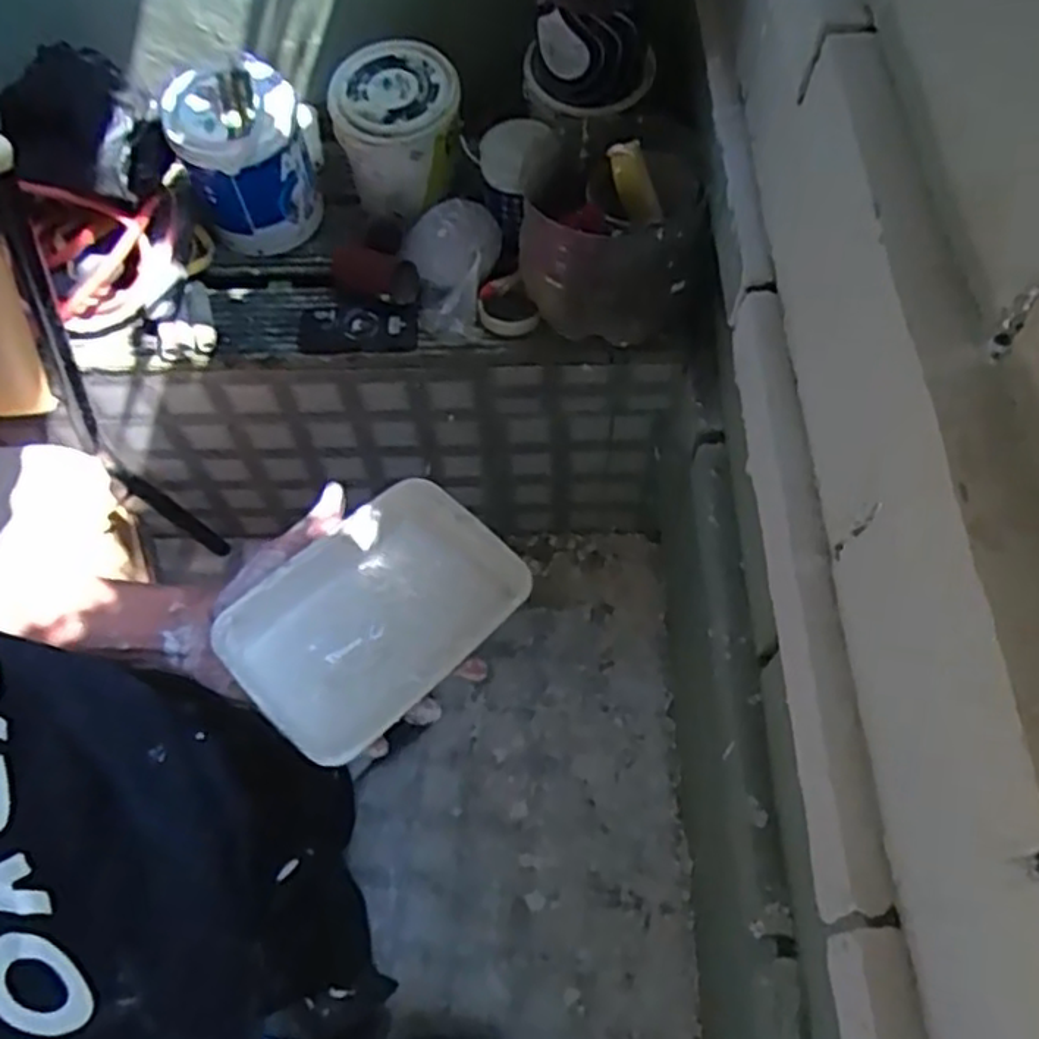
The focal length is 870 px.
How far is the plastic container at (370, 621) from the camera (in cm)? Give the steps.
Endpoints: (260, 713), (479, 519)
Physical span ~ 17.3 cm
Span in pixels = sqrt((479 - 260)**2 + (713 - 519)**2) = 293 px
Depth = focal length * physical span / span in pixels = 870 * 17.3 / 293 = 51.4 cm
